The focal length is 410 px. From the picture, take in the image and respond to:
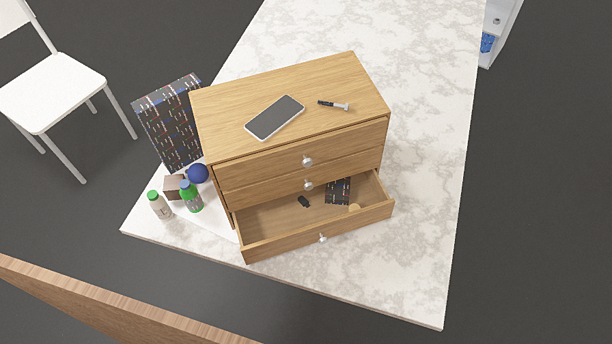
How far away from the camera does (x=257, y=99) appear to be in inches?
41.03

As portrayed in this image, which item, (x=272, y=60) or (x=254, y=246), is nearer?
(x=254, y=246)

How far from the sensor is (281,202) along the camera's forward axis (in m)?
1.243

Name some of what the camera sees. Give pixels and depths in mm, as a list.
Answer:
- box [338, 192]: 1221 mm
- bolt [334, 104]: 1005 mm
- cube [172, 186]: 1232 mm
- bottle [160, 206]: 1162 mm

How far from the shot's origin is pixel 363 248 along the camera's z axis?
1165 mm

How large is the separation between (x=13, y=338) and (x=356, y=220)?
1.711m

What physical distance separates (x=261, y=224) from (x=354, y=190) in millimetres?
300

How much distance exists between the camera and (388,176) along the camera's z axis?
4.261 feet

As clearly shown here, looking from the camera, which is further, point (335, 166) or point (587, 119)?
point (587, 119)

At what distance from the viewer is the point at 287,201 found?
1243 mm

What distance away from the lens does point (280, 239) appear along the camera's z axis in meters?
1.074

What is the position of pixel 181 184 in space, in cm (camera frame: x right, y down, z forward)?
(-35.0, 3.6, 115.2)

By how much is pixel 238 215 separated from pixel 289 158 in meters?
0.322

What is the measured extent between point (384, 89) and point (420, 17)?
47.0cm

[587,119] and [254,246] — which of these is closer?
[254,246]

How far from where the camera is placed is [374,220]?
118.0cm

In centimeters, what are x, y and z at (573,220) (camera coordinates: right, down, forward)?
(134.5, 24.2, 206.2)

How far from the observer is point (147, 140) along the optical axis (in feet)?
8.025
